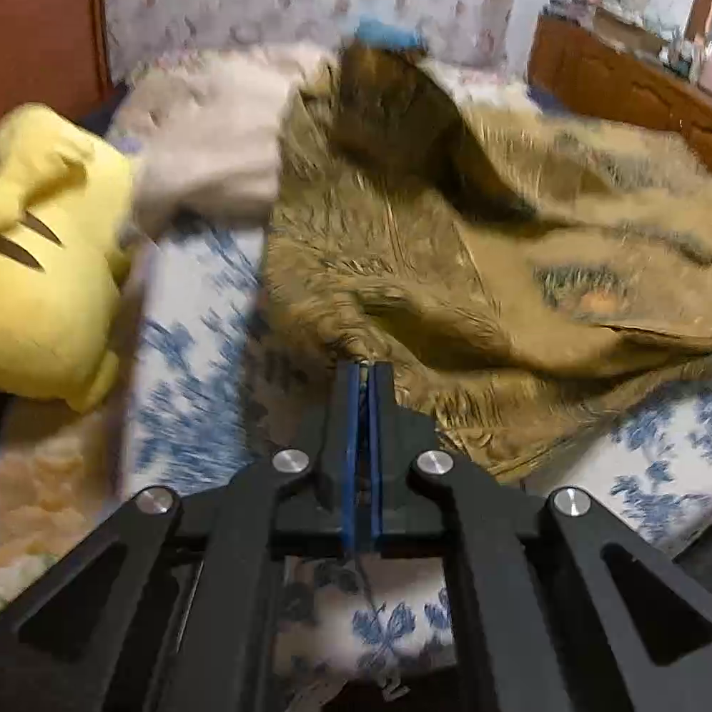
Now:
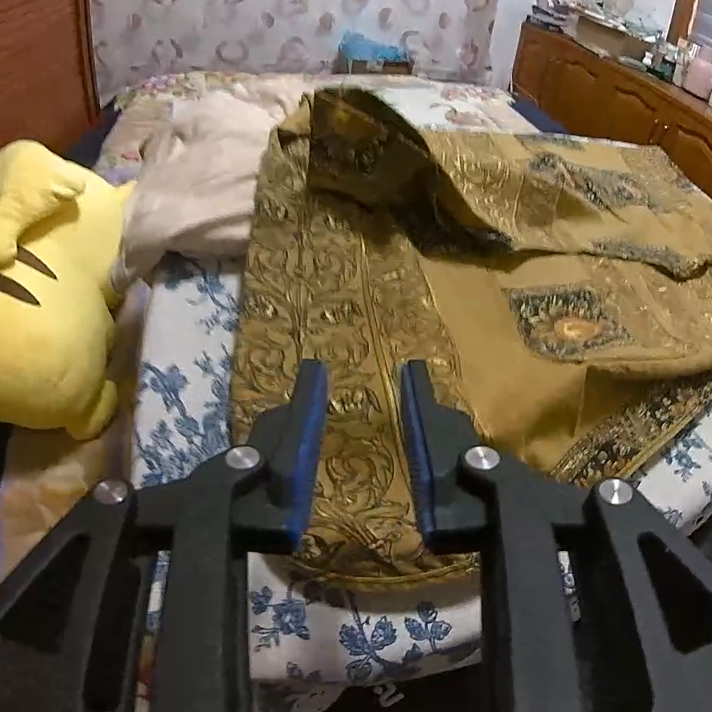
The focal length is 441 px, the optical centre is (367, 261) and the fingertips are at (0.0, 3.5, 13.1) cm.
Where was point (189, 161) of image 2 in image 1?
[205, 120]
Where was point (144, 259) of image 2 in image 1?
[152, 214]
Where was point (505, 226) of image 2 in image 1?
[529, 197]
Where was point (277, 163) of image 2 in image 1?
[301, 119]
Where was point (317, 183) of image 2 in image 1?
[343, 140]
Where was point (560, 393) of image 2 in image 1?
[593, 361]
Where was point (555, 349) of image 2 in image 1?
[584, 319]
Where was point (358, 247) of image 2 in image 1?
[386, 207]
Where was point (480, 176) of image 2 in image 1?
[504, 147]
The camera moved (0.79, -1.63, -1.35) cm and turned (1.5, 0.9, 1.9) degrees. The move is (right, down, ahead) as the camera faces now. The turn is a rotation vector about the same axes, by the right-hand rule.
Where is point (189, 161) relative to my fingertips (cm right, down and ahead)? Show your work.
In image 1: (205, 120)
Lens distortion: too large to triangulate
Depth ~ 31.8 cm
Right of the camera ~ -13.8 cm
Down from the camera ~ -7.8 cm
From the fingertips = (right, down, depth) - fingertips = (-13.8, -7.8, 31.8) - (0.0, 3.5, 13.1) = (-13.8, -11.3, 18.7) cm
Between the fingers? no
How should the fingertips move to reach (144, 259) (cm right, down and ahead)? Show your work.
In image 1: (152, 214)
Lens distortion: too large to triangulate
Depth ~ 25.8 cm
Right of the camera ~ -14.4 cm
Down from the camera ~ -0.1 cm
From the fingertips = (right, down, depth) - fingertips = (-14.4, -0.1, 25.8) - (0.0, 3.5, 13.1) = (-14.4, -3.6, 12.7) cm
Between the fingers? no
